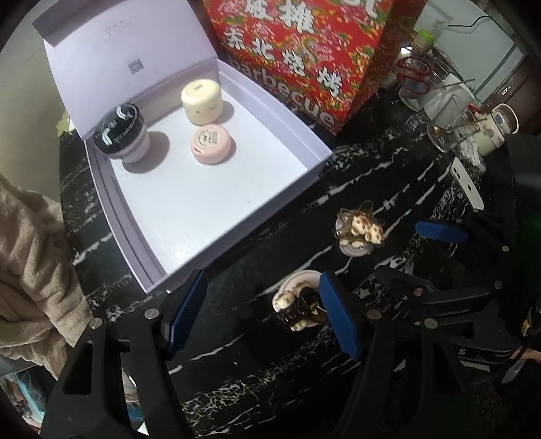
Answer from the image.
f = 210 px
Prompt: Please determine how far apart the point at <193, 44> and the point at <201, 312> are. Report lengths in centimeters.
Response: 34.6

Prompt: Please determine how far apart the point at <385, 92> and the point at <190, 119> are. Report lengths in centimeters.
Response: 39.3

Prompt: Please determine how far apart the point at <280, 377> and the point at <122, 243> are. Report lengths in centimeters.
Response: 21.8

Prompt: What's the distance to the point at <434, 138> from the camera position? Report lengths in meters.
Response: 0.297

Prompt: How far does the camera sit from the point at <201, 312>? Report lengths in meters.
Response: 0.199

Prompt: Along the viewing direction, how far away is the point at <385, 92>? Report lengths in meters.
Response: 0.331

